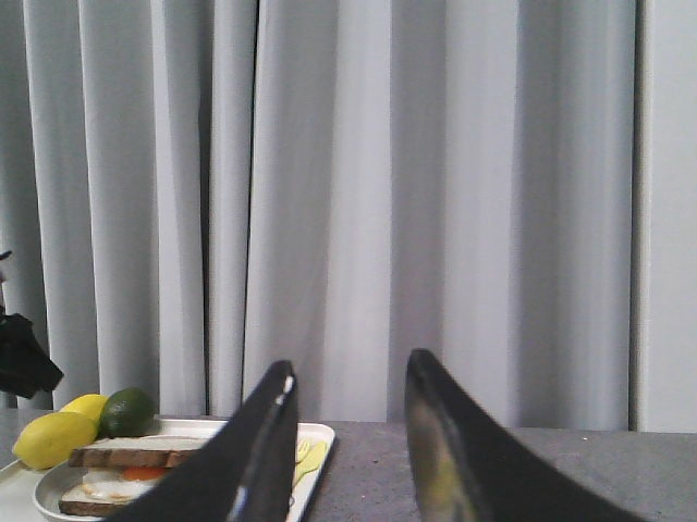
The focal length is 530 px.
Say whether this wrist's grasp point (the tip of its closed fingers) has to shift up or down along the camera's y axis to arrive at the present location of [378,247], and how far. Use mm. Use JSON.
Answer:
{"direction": "up", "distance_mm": 34}

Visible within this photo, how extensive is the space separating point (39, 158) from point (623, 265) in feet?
2.79

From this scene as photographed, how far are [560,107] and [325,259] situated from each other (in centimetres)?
39.3

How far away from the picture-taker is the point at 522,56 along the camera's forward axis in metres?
0.71

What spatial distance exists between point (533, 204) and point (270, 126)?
1.252 feet

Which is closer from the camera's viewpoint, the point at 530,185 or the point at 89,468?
the point at 89,468

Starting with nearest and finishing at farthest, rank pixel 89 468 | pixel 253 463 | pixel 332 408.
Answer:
pixel 253 463, pixel 89 468, pixel 332 408

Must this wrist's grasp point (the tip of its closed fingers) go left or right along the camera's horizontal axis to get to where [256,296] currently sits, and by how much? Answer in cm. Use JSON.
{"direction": "left", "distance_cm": 13.3}

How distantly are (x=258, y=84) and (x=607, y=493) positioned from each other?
659 mm

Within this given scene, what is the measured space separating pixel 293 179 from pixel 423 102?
21.5 cm

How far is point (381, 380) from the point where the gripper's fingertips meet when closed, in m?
0.69

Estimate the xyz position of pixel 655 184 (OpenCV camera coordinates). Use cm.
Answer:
(39.4, -8.2, 68.8)

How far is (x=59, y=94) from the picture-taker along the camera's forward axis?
815 mm

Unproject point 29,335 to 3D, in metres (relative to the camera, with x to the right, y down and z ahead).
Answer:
(-0.299, 0.083, 0.514)

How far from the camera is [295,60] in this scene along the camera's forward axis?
0.76 m

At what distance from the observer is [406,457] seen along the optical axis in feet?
2.17

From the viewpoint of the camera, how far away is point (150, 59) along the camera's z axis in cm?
79.7

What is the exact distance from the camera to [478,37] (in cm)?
73.1

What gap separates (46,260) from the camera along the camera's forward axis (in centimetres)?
84.5

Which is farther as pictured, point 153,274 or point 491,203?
point 153,274

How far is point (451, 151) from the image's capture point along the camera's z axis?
0.76 meters

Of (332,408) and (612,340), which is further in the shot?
(332,408)

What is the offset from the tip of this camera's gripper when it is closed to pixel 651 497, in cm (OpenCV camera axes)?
(31.3, 22.5, 44.0)

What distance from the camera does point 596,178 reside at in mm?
719

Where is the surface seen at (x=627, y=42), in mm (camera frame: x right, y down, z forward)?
(362, -264, 693)

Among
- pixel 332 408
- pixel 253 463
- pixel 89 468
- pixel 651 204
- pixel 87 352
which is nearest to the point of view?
pixel 253 463

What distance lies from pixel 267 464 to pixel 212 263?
75.0 cm
